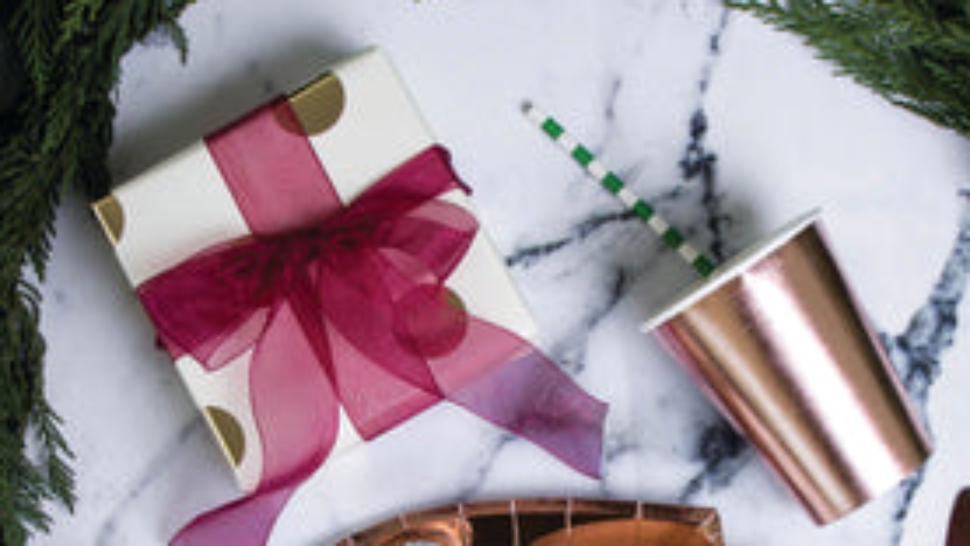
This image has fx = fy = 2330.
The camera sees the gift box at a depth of 965 mm.
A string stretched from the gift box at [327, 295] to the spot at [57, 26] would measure 158 mm.
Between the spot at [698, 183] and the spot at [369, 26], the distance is 160 mm.
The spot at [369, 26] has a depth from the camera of 1015 mm.
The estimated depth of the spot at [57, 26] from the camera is 966 mm.
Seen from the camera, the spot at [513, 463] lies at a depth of 1031 mm.
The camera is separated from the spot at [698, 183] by 1032 mm.
